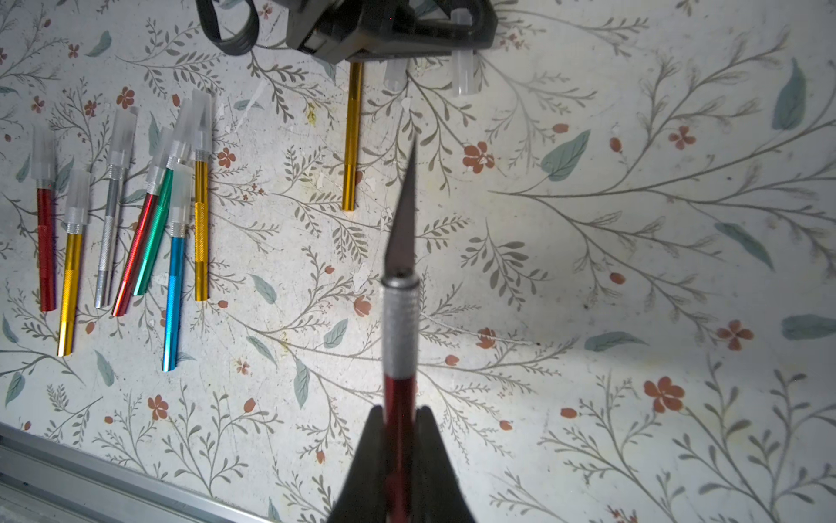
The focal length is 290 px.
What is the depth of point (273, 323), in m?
0.207
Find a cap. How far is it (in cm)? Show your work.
Pixel: (126, 117)
Endpoints: (117, 166), (126, 111)
Apparent size = √((126 − 117)² + (166 − 111)²) = 56 px
Actual size ≈ 4.0 cm
Distance = focal length × actual size / apparent size = 290 × 4.0 / 56 = 20.7 cm
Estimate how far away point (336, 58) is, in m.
0.150
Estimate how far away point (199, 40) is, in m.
0.221
